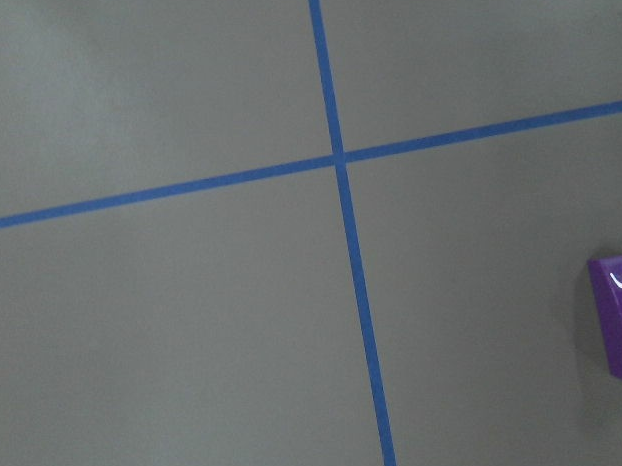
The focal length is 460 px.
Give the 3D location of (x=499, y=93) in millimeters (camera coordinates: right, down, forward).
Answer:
(162, -120, 400)

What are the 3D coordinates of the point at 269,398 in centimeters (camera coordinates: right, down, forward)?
(-3.6, 14.5, 40.6)

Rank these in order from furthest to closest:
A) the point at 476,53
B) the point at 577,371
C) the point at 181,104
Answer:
the point at 181,104
the point at 476,53
the point at 577,371

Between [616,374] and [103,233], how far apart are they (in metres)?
0.457

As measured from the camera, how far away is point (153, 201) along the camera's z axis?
1.409 feet

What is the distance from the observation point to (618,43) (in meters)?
0.391

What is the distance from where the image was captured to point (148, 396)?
1.375ft

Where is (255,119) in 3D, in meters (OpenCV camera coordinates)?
(-0.050, -0.103, 0.423)

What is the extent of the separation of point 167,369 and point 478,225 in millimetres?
302

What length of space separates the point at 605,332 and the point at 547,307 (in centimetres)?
4.7

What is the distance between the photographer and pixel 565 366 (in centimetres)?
38.0

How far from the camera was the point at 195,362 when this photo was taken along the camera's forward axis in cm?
41.6

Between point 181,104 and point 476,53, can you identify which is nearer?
point 476,53

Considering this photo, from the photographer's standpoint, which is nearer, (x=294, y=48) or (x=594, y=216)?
(x=594, y=216)

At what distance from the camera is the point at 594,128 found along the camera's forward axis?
0.389 metres

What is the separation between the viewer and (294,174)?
0.416 m

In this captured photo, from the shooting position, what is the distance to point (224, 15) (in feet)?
1.418

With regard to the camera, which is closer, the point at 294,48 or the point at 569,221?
the point at 569,221

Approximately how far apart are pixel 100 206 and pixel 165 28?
0.585 feet

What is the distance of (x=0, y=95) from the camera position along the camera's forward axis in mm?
454

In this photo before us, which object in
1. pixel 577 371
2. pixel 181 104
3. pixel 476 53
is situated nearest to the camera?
pixel 577 371

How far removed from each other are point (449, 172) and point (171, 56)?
27.7cm

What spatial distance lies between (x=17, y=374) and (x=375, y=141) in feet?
1.299
